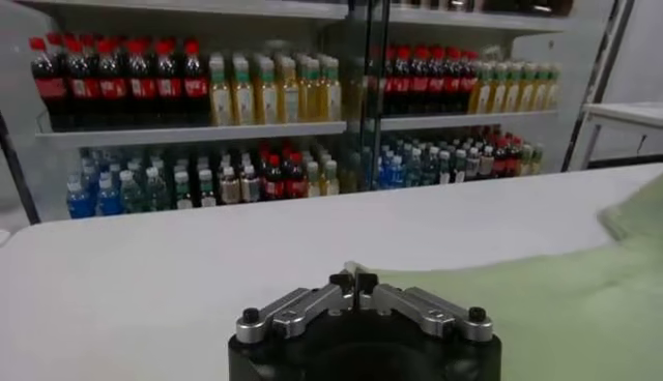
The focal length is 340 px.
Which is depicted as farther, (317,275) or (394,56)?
(394,56)

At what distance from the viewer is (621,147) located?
236.6cm

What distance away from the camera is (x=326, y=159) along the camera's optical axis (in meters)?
1.266

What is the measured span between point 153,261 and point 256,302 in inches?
4.58

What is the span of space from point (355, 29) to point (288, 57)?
0.240 meters

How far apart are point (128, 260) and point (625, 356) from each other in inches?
16.62

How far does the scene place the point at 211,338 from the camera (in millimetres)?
250

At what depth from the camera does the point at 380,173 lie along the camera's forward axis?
4.281 ft

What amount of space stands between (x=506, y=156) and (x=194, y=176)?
1258 millimetres

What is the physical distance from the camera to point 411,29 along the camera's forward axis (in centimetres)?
142.9

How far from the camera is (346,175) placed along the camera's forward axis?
125.2cm

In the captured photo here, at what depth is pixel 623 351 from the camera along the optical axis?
257 mm

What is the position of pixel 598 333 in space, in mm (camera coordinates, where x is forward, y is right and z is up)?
(272, 214, -111)

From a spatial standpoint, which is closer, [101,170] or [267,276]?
[267,276]

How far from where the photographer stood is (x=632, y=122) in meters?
1.200

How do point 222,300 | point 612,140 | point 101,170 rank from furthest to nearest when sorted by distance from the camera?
point 612,140, point 101,170, point 222,300

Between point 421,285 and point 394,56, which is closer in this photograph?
point 421,285

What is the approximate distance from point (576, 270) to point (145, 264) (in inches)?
16.75

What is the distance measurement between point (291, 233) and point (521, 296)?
234mm

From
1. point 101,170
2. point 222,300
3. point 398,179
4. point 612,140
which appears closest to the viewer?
point 222,300

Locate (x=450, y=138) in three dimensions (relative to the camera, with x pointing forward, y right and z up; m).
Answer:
(1.581, 0.548, 0.267)

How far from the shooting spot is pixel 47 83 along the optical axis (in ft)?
2.899

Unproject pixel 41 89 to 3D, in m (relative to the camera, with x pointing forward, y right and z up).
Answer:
(0.883, -0.756, 0.277)
